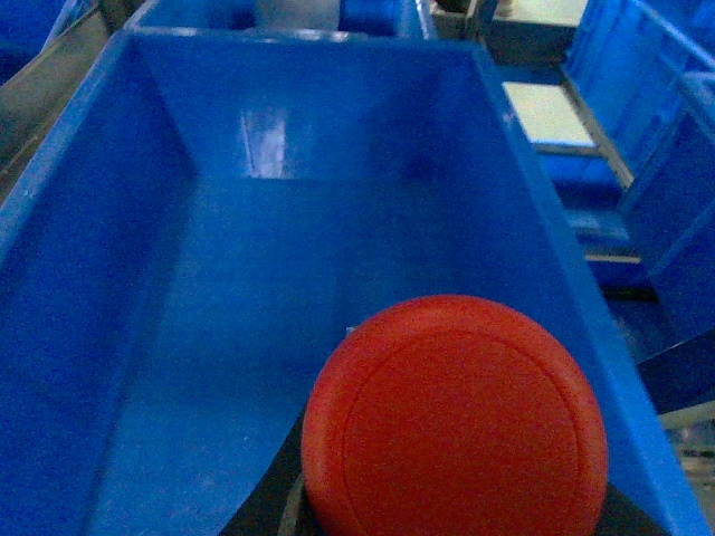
Pixel (351, 211) or the red button seen at (456, 420), which one's closer?

the red button seen at (456, 420)

Can you tell me whether pixel (361, 465) or pixel (160, 271) is closer to the camera?

pixel (361, 465)

Along the viewing direction, how far away is pixel (403, 266)? Give it in inches.

~19.6 inches

In this image, is pixel (134, 37) over 40 inches away from the camera?

no

Using depth, how far is pixel (220, 355) from the red button seen at (456, 420)? Give it in inches.

~15.4 inches

What depth would a depth sensor at the camera report for pixel (220, 355)? Give it in inches.

~16.6 inches

Are the camera and pixel (112, 102) separated by more than 7.9 inches?

yes

